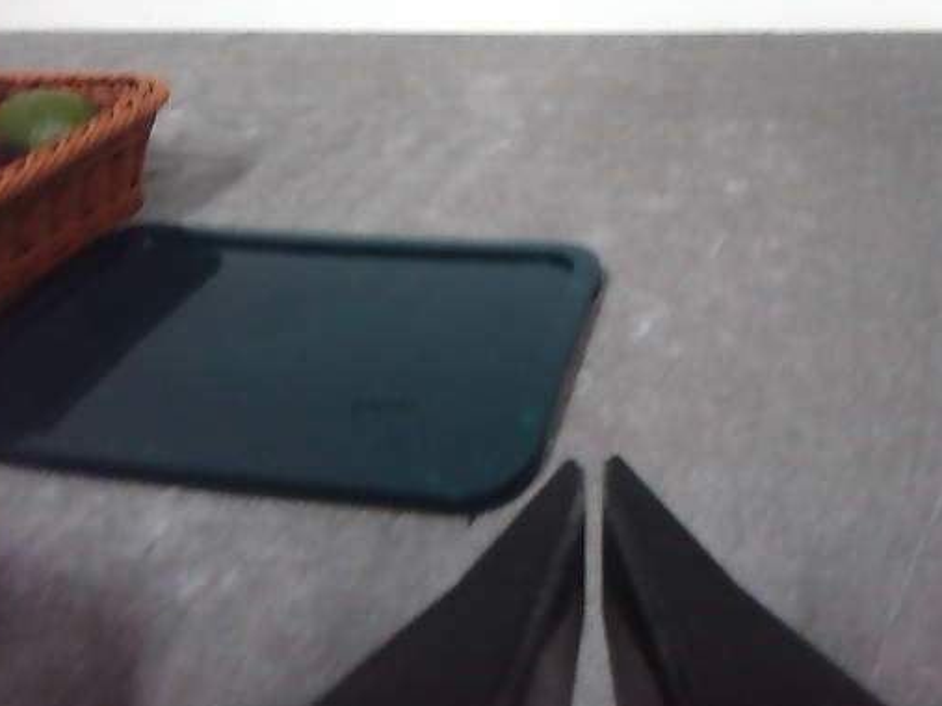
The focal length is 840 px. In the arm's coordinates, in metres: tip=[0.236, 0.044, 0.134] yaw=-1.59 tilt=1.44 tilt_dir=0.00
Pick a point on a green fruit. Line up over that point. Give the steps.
Green fruit: pixel (30, 119)
Spot straight below the gripper: below the picture
Gap right in the picture ~ -0.292 m
Gap up in the picture ~ 0.324 m
Picture right, in the arm's axes = (cos(yaw), sin(yaw)) = (cos(-1.59), sin(-1.59)) = (-0.019, -1.000)
Picture up, in the arm's axes = (-sin(yaw), cos(yaw)) = (1.000, -0.019)
Move = gap right * picture right + gap up * picture up = -0.292 * (-0.019, -1.000) + 0.324 * (1.000, -0.019) = (0.330, 0.286) m
New position = tip + move = (0.236, 0.044) + (0.330, 0.286) = (0.566, 0.330) m
Length of the move = sqrt(0.330**2 + 0.286**2) = 0.437 m
Lined up already (within 0.02 m)? 0.437 >= 0.02, so no
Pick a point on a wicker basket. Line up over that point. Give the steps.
Wicker basket: pixel (73, 190)
Spot straight below the gripper: below the picture
Gap right in the picture ~ -0.265 m
Gap up in the picture ~ 0.294 m
Picture right, in the arm's axes = (cos(yaw), sin(yaw)) = (cos(-1.59), sin(-1.59)) = (-0.019, -1.000)
Picture up, in the arm's axes = (-sin(yaw), cos(yaw)) = (1.000, -0.019)
Move = gap right * picture right + gap up * picture up = -0.265 * (-0.019, -1.000) + 0.294 * (1.000, -0.019) = (0.299, 0.259) m
New position = tip + move = (0.236, 0.044) + (0.299, 0.259) = (0.535, 0.303) m
Length of the move = sqrt(0.299**2 + 0.259**2) = 0.396 m
Lined up already (within 0.02 m)? 0.396 >= 0.02, so no
